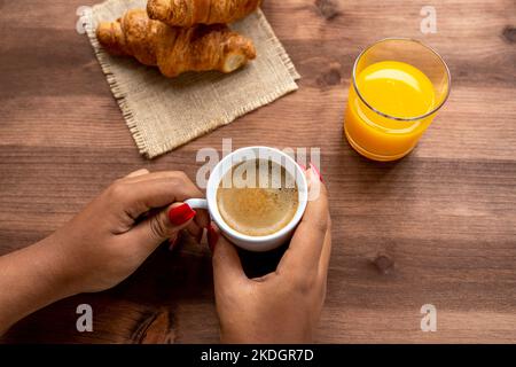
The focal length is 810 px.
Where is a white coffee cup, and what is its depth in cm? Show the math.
Pixel: (220, 174)
Opposite edges: (220, 229), (292, 159)
Apparent span = sqrt((292 - 220)^2 + (229 - 159)^2) = 100 px
Physical span: about 7.7 cm
Distance from the camera = focal length * physical span / apparent span = 810 * 7.7 / 100 = 62.4 cm
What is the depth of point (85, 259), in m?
0.630
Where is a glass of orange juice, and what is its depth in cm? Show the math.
Pixel: (395, 98)
Opposite edges: (366, 156), (421, 43)
Apparent span = sqrt((421 - 366)^2 + (156 - 43)^2) = 126 px
Physical span: about 10.5 cm
Distance from the camera = focal length * physical span / apparent span = 810 * 10.5 / 126 = 67.5 cm
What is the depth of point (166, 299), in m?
0.675
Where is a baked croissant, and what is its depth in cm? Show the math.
Pixel: (176, 45)
Opposite edges: (96, 33), (255, 55)
Apparent span = sqrt((255 - 96)^2 + (55 - 33)^2) = 161 px
Physical span: about 13.9 cm
Distance from the camera = focal length * physical span / apparent span = 810 * 13.9 / 161 = 69.9 cm
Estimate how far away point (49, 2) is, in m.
0.750
